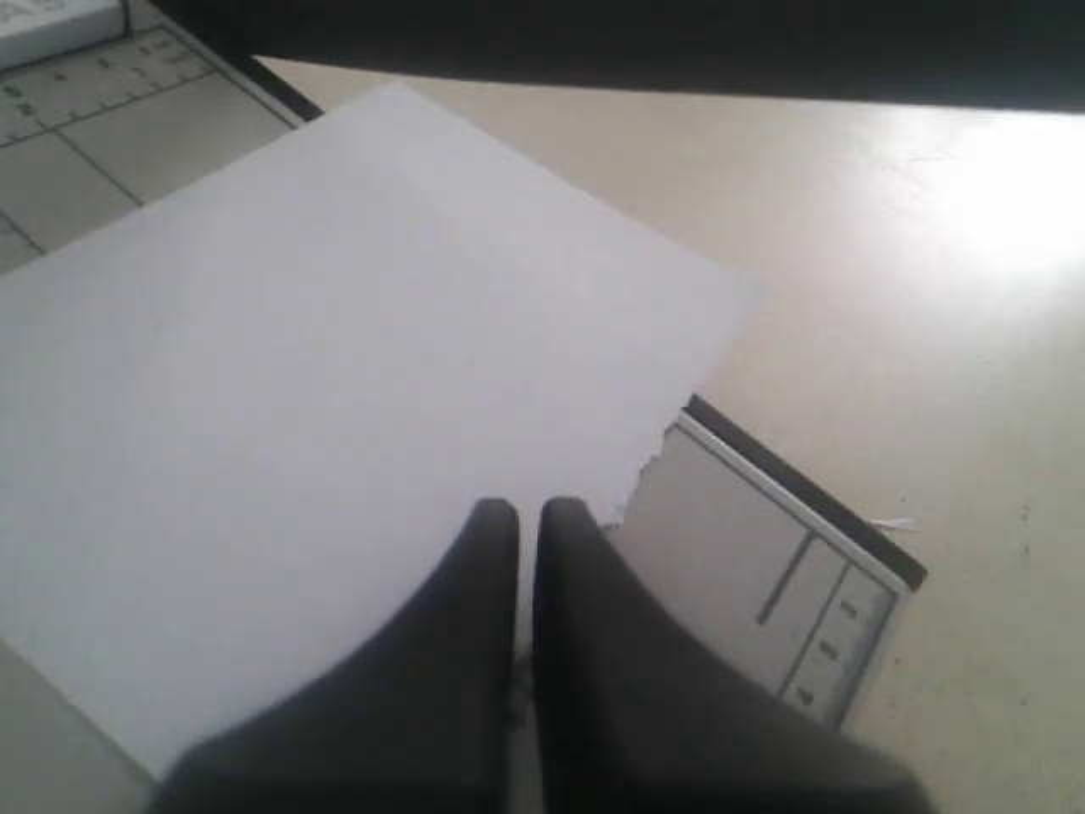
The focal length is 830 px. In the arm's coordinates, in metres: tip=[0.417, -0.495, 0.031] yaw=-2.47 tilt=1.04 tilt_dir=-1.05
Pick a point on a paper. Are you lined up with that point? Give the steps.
Paper: at (268, 382)
Where the gripper would land if lowered vertically: (528, 627)
Gap right in the image ≈ -0.047 m
Gap up in the image ≈ 0.040 m
Image right, in the arm's axes = (cos(yaw), sin(yaw)) = (cos(-2.47), sin(-2.47)) = (-0.783, -0.622)
Image up, in the arm's axes = (-sin(yaw), cos(yaw)) = (0.622, -0.783)
Move = gap right × image right + gap up × image up = -0.047 × (-0.783, -0.622) + 0.040 × (0.622, -0.783) = (0.062, -0.002) m
Goal = tip + move = (0.417, -0.495) + (0.062, -0.002) = (0.479, -0.497) m
Distance to move = √(0.062² + (-0.002)²) = 0.062 m
Lined up (within 0.02 m)? 0.062 ≥ 0.02, so no
